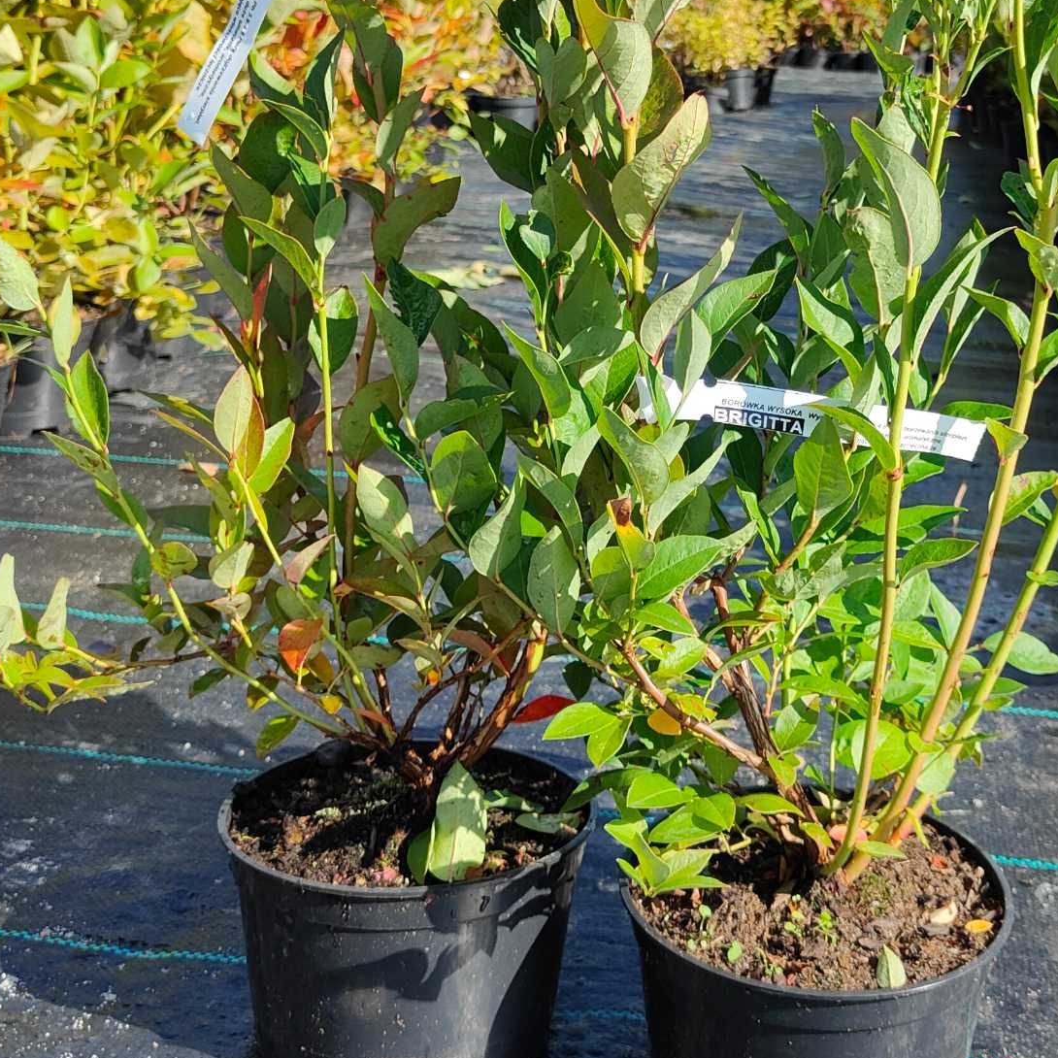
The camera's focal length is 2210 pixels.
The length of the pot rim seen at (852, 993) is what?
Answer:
It measures roughly 18.5 cm.
